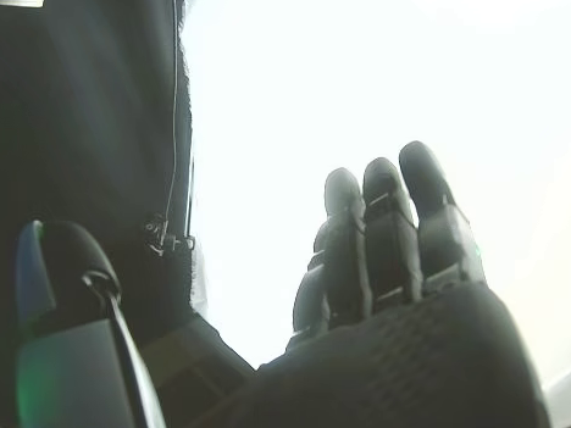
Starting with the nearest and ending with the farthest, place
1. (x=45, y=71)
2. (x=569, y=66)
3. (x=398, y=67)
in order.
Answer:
1. (x=569, y=66)
2. (x=398, y=67)
3. (x=45, y=71)

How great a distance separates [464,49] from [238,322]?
0.62m

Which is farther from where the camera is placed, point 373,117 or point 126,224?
point 126,224

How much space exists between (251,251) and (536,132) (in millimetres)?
441

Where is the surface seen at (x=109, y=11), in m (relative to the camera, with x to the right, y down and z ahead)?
(-0.246, -0.282, 0.558)

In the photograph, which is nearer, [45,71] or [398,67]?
[398,67]

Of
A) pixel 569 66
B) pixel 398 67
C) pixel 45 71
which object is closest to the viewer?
pixel 569 66

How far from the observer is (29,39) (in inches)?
21.73

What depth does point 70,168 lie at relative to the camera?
1.971ft

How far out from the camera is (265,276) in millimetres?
608

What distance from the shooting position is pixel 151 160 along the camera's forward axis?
2.055ft

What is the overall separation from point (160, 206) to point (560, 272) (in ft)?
1.84

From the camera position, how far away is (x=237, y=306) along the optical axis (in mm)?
731

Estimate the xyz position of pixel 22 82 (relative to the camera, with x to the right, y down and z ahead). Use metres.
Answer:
(-0.370, -0.185, 0.559)

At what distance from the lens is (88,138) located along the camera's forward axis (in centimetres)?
59.6

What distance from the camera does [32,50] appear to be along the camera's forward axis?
55.4cm

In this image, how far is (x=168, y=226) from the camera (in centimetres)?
65.5

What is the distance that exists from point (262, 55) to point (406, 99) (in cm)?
19.2

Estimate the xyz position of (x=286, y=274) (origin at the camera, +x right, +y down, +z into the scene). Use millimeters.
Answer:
(1, 90, 561)

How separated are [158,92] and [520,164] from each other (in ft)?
1.65

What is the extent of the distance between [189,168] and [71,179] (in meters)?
0.18

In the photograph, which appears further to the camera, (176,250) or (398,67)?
(176,250)

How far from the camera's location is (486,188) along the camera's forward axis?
28.9cm
